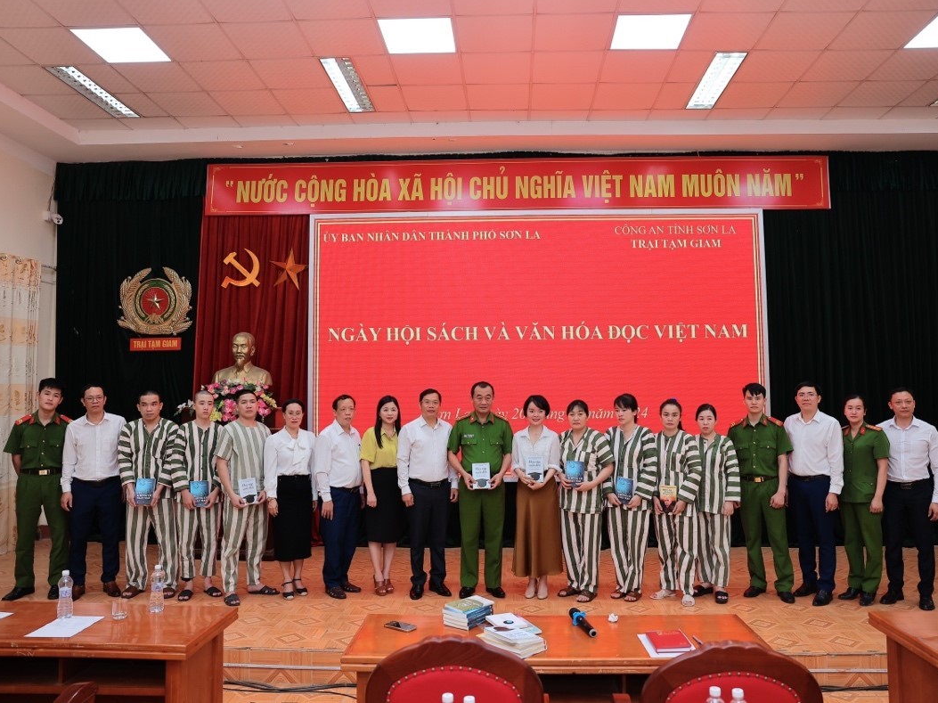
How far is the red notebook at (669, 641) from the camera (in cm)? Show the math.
Edge pixels: (650, 643), (691, 641)
Real size ≈ 14.4 cm
Apparent size = √((691 - 650)² + (643 - 641)²) = 41 px
Focal length ≈ 710 px
Depth = focal length × real size / apparent size = 710 × 14.4 / 41 = 249.4 cm
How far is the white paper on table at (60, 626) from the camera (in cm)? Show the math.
Edge pixels: (26, 634), (102, 619)
Real size ≈ 29.3 cm
Apparent size = √((102 - 26)² + (634 - 619)²) = 77 px
Depth = focal length × real size / apparent size = 710 × 29.3 / 77 = 270.2 cm
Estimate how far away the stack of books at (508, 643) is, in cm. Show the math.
Edge pixels: (484, 627), (543, 652)
Real size ≈ 22.4 cm
Apparent size = √((543 - 484)² + (652 - 627)²) = 64 px
Depth = focal length × real size / apparent size = 710 × 22.4 / 64 = 248.5 cm
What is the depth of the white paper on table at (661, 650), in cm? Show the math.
Edge pixels: (638, 639), (693, 648)
Real size ≈ 19.3 cm
Apparent size = √((693 - 638)² + (648 - 639)²) = 56 px
Depth = focal length × real size / apparent size = 710 × 19.3 / 56 = 244.7 cm
